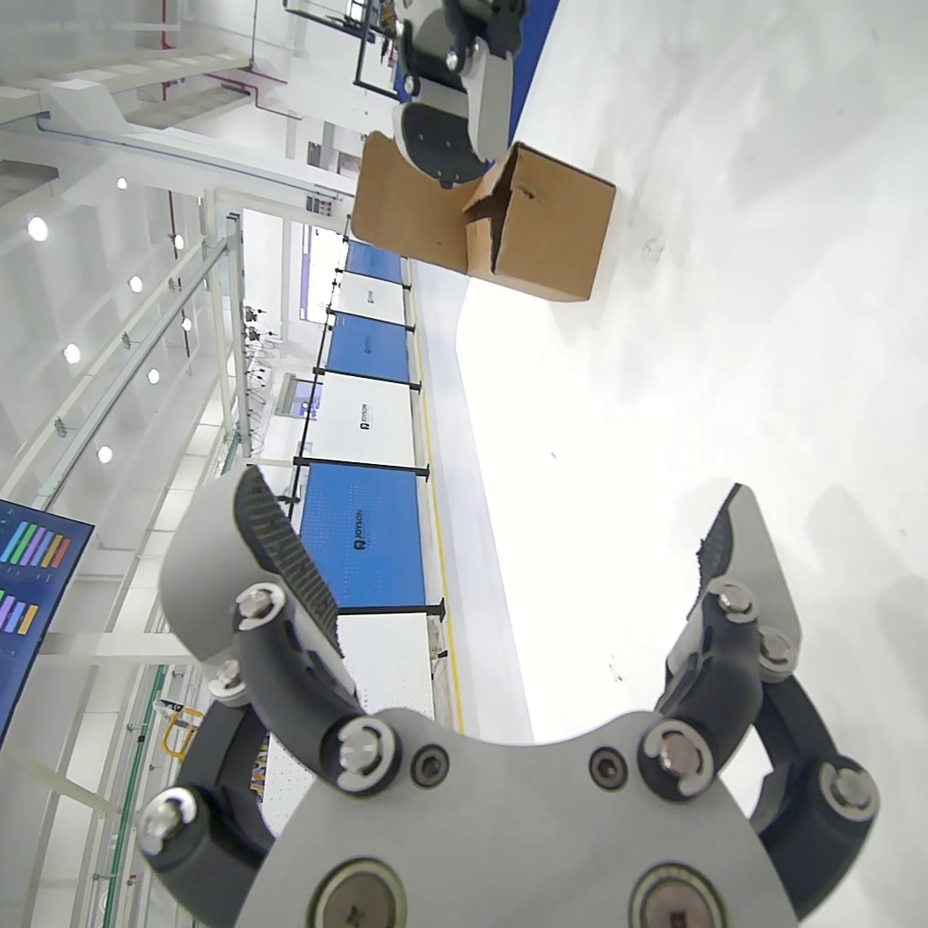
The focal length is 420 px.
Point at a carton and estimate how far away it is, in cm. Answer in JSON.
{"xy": [530, 227], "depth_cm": 29.5}
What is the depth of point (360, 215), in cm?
32.8
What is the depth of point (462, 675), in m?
2.545
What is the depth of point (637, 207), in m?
0.282
